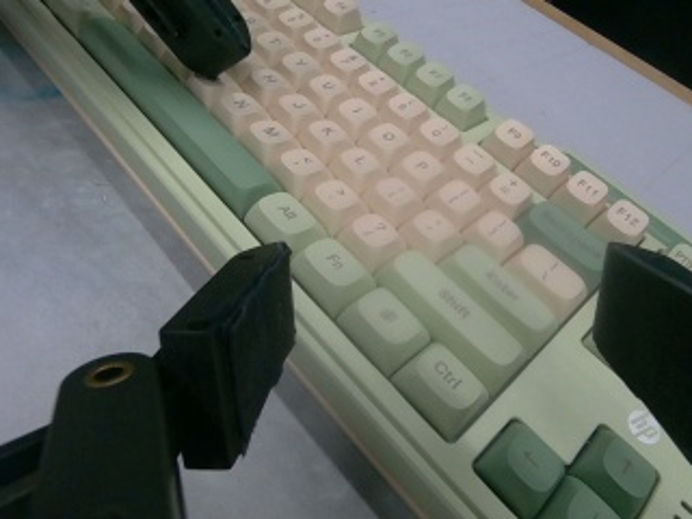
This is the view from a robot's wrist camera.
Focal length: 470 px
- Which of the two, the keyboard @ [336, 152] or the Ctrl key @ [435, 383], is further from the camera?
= keyboard
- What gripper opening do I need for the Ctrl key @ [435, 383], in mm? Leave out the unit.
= 21
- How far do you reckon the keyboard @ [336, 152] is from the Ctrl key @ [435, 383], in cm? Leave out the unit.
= 9.4
